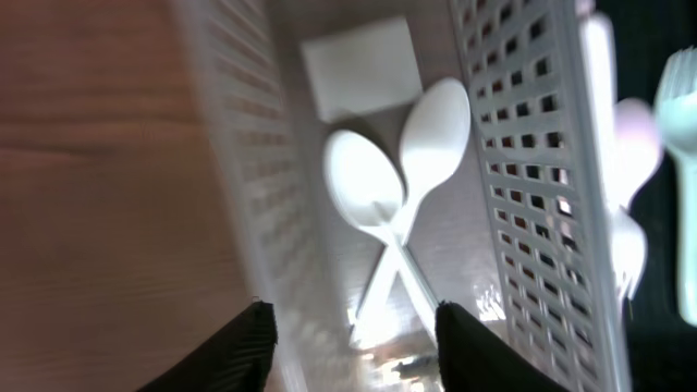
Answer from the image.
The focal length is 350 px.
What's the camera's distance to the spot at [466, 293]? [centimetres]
22.1 cm
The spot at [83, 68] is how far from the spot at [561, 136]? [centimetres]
25.9 cm
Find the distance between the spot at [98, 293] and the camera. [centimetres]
22.9 cm
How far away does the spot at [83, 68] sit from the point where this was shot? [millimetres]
211 mm
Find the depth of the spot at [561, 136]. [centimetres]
12.7 cm
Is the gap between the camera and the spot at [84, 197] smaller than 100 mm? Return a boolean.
false
